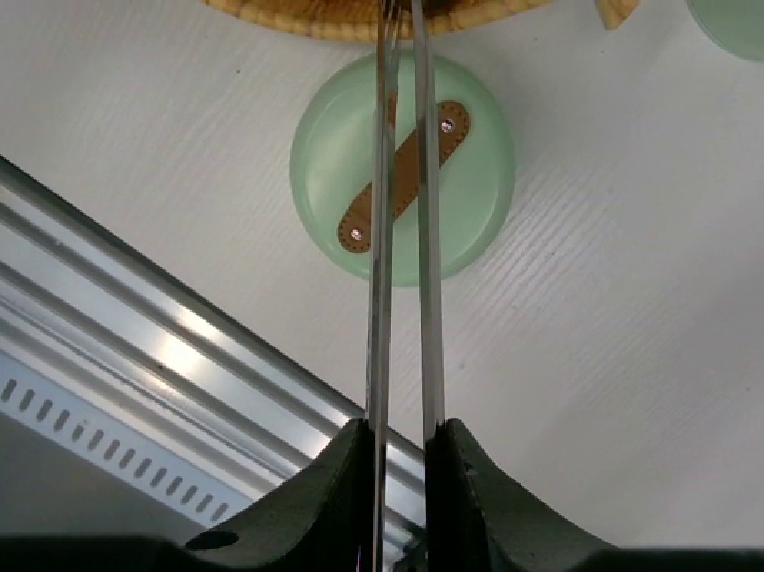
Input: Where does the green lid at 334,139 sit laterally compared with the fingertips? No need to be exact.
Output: 0.03 metres left
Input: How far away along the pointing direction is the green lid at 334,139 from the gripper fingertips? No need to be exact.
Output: 0.15 metres
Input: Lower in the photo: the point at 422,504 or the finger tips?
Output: the point at 422,504
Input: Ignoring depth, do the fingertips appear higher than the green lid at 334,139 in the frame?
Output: no
